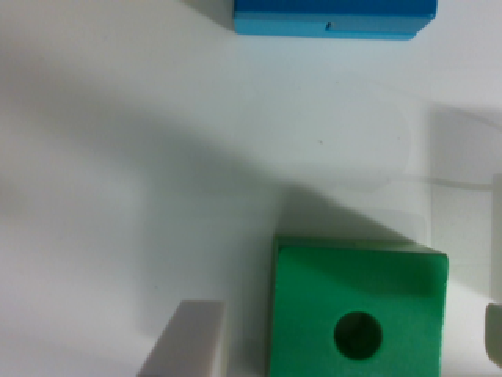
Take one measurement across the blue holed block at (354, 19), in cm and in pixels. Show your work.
True span ≈ 7.0 cm
Opposite edges: (234, 19), (432, 19)
Span in pixels = 432 - 234 = 198 px
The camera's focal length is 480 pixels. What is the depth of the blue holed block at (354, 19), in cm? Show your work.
Distance = focal length * true span / span in pixels = 480 * 7.0 / 198 = 17.0 cm
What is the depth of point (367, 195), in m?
0.198
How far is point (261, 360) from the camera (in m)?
0.200
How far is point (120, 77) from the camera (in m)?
0.196
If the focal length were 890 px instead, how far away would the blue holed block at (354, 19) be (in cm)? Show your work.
Distance = focal length * true span / span in pixels = 890 * 7.0 / 198 = 31.5 cm
